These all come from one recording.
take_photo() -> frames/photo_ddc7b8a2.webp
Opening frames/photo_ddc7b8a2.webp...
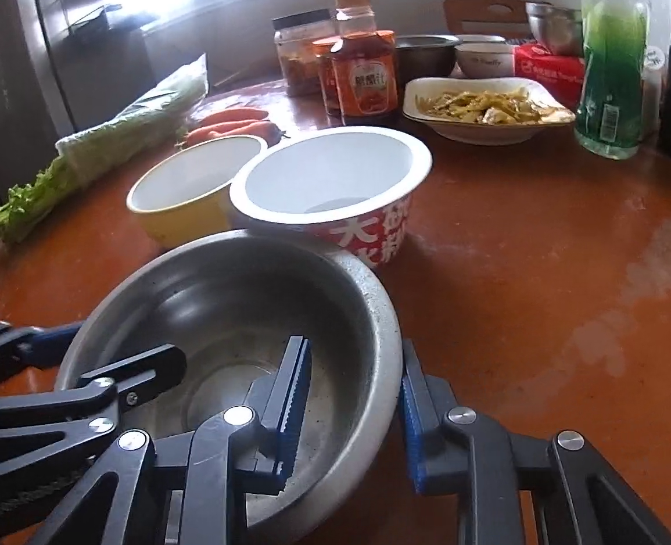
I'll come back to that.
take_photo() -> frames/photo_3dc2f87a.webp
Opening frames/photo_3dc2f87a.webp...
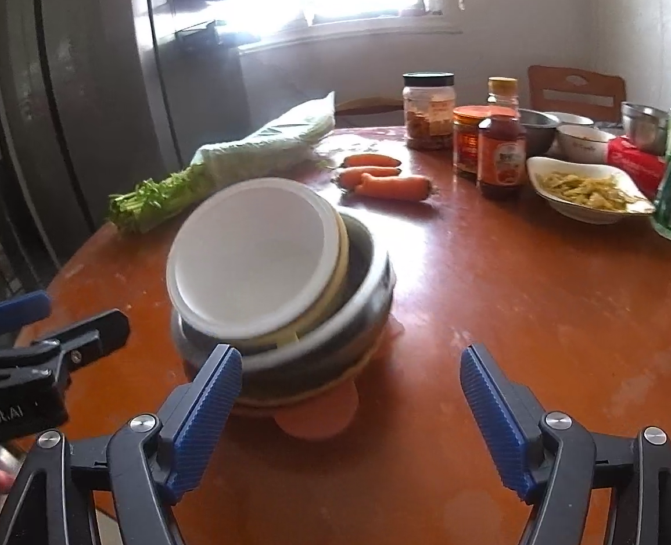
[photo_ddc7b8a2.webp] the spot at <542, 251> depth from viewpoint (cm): 18
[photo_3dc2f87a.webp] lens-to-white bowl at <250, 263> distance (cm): 22
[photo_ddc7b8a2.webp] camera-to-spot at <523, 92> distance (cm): 33
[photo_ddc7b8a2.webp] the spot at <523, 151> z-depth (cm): 28
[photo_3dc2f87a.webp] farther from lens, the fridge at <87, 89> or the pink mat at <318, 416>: fridge
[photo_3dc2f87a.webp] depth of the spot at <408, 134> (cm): 63
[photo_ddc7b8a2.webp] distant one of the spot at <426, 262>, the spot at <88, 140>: spot at <88, 140>
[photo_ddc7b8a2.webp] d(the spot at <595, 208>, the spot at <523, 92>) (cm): 20
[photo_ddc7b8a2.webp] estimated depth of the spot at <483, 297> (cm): 17
